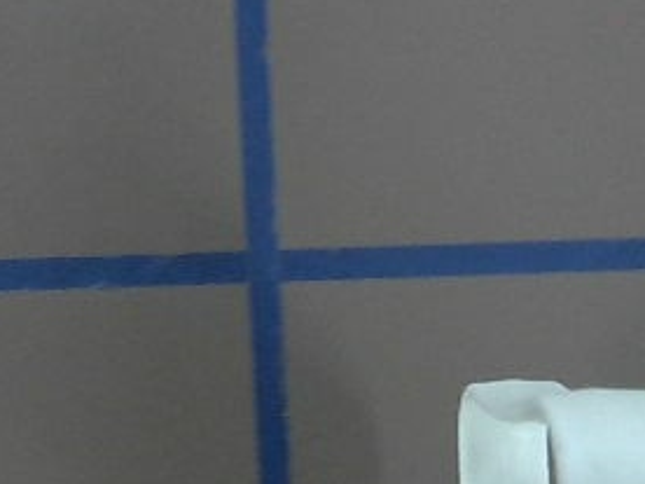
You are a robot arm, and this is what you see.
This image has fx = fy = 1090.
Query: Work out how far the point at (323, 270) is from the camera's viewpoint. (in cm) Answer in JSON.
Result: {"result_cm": 33.1}
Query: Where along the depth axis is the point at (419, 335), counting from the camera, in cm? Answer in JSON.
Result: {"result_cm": 33.0}
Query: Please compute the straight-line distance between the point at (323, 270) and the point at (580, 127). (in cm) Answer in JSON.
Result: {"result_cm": 9.0}
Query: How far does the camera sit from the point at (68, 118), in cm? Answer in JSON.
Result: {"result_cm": 33.5}
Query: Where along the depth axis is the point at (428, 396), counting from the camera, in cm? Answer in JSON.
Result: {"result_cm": 32.7}
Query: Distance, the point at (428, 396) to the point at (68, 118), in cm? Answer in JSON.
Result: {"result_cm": 13.9}
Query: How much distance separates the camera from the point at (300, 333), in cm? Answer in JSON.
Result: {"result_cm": 32.9}
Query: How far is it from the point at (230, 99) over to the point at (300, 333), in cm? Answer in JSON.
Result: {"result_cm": 7.5}
